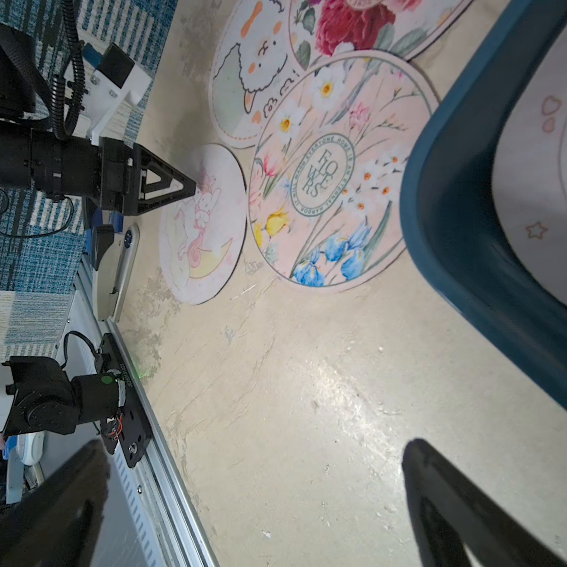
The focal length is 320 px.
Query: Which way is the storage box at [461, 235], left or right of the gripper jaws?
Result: right
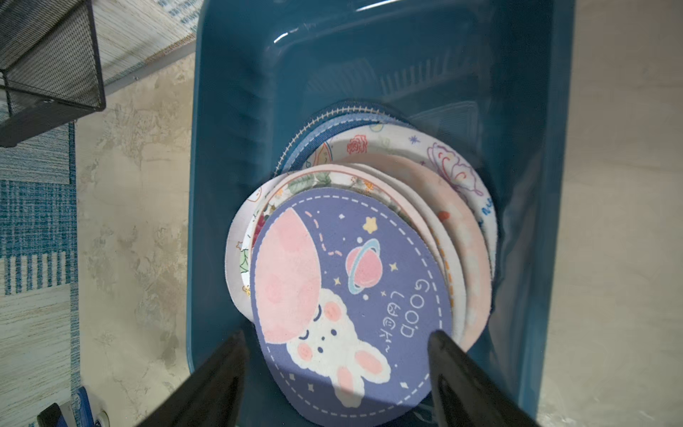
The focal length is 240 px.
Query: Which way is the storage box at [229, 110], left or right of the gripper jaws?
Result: left
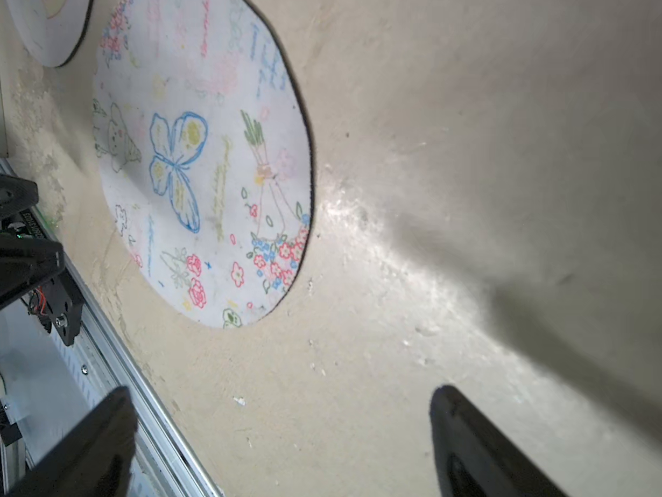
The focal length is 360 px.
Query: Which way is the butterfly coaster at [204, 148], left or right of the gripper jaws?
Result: left
